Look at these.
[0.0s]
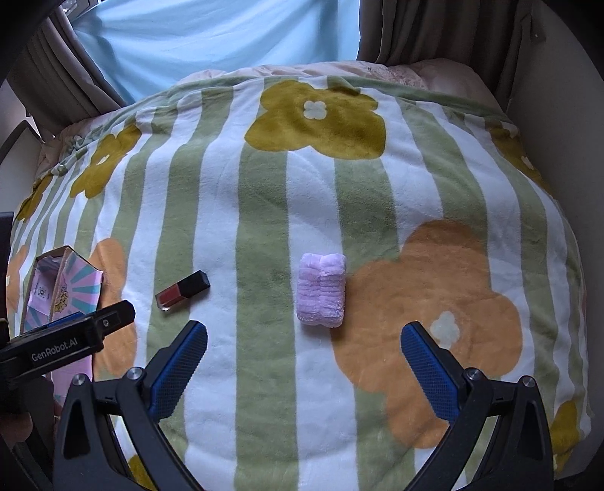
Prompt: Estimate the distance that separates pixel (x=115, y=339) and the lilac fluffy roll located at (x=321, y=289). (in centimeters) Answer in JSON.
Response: {"estimate_cm": 32.5}

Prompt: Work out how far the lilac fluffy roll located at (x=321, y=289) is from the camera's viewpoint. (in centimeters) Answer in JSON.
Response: {"estimate_cm": 24.2}

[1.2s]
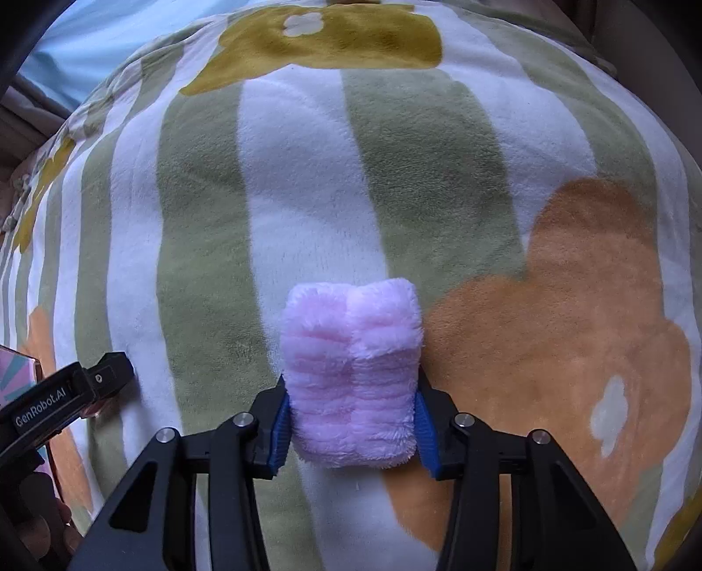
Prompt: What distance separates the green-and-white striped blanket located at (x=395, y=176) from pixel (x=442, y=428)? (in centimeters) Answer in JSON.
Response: {"estimate_cm": 11.3}

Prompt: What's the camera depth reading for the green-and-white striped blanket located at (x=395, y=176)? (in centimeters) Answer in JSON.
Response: {"estimate_cm": 12.3}

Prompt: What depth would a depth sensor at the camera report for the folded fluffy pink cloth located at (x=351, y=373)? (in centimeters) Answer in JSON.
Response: {"estimate_cm": 9.1}

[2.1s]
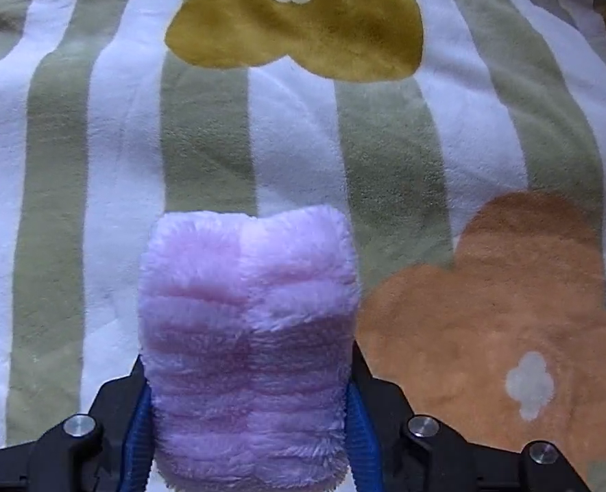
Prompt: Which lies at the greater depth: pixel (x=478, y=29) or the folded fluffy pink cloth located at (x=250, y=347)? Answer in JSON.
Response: {"estimate": "pixel (x=478, y=29)"}

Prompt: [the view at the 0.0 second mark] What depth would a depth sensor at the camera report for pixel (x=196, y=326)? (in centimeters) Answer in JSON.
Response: {"estimate_cm": 10.3}

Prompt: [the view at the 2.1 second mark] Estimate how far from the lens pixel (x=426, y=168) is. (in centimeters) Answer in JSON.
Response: {"estimate_cm": 29.1}

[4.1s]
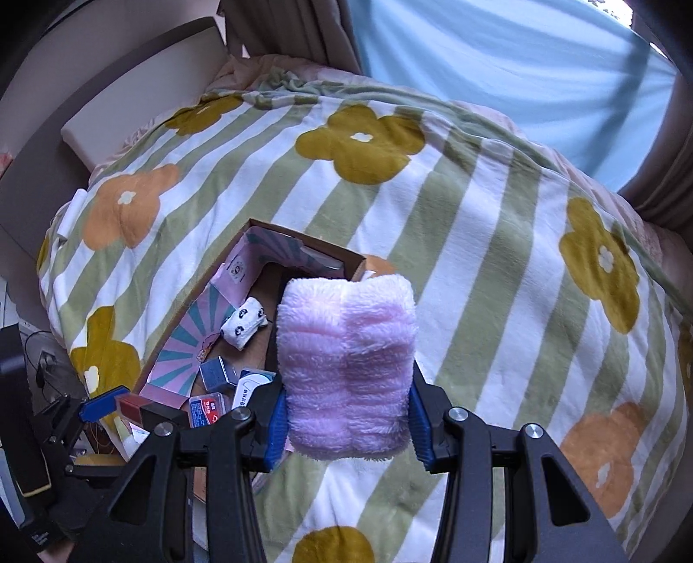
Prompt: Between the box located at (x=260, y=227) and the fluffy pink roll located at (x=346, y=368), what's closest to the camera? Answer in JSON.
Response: {"estimate": "fluffy pink roll"}

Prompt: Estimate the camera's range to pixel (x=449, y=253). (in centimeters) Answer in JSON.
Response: {"estimate_cm": 38.3}

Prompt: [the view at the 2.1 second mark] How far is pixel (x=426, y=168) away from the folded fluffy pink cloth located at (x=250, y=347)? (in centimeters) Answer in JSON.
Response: {"estimate_cm": 24.0}

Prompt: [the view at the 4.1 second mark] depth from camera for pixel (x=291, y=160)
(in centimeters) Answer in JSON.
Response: {"estimate_cm": 46.1}

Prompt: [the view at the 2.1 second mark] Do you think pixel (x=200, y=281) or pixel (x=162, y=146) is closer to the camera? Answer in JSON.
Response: {"estimate": "pixel (x=200, y=281)"}

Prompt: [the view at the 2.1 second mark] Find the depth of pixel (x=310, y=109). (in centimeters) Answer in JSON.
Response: {"estimate_cm": 30.4}

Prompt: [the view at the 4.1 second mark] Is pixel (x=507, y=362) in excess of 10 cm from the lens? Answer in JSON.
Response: {"estimate": true}

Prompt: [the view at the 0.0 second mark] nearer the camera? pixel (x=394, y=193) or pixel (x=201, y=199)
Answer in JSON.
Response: {"estimate": "pixel (x=394, y=193)"}

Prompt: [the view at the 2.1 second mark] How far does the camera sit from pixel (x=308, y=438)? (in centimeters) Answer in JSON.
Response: {"estimate_cm": 9.5}

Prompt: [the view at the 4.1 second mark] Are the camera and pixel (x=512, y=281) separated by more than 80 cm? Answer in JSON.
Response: {"estimate": false}

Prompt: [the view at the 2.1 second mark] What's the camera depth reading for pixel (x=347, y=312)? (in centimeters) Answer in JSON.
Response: {"estimate_cm": 8.9}

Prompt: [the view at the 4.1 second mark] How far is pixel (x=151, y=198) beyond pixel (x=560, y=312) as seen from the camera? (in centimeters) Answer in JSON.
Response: {"estimate_cm": 11.4}

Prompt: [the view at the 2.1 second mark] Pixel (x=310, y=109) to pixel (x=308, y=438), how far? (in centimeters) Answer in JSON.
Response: {"estimate_cm": 25.7}

